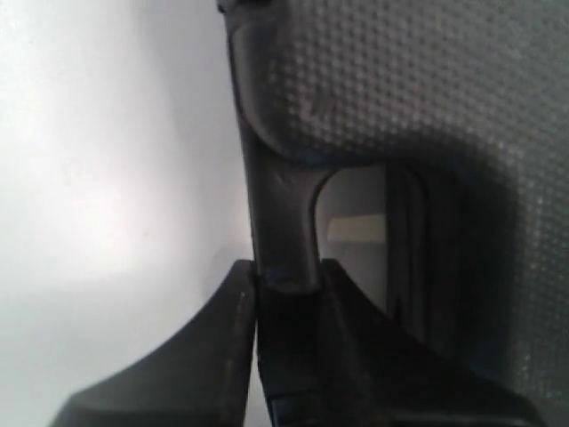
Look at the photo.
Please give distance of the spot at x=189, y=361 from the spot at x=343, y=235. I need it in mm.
Approx. 81 mm
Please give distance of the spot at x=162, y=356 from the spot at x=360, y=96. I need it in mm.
Approx. 52 mm
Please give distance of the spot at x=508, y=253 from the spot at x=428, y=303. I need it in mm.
Approx. 29 mm
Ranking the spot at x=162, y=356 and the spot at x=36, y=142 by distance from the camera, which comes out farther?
The spot at x=36, y=142
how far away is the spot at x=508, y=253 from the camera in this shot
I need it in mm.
Approx. 83 mm
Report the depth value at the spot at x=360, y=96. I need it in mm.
Approx. 70 mm
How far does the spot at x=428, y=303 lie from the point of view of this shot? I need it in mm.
Approx. 106 mm
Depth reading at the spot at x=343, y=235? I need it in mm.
Approx. 141 mm
